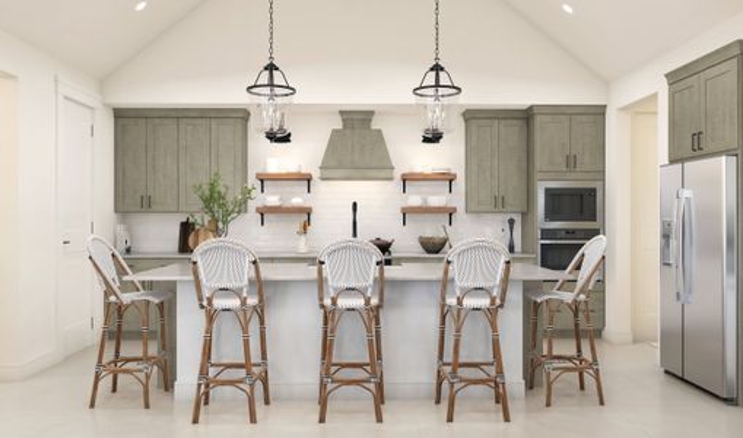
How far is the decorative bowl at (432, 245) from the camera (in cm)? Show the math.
Endpoints: (418, 240), (447, 241)
True size ≈ 32.6 cm
Size in pixels = √((447 − 418)² + (241 − 240)²) = 29 px
Focal length ≈ 670 px
Depth = focal length × true size ÷ size in pixels = 670 × 32.6 ÷ 29 = 753.2 cm
